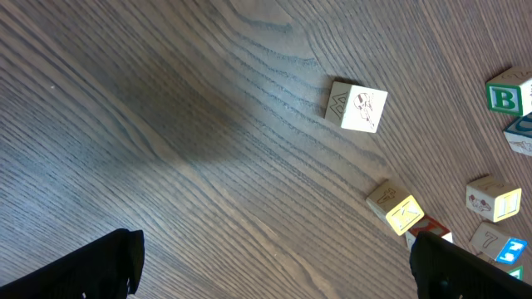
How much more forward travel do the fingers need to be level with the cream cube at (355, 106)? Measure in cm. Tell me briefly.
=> The cream cube at (355, 106): 11.3 centimetres.
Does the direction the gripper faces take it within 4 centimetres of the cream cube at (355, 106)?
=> No
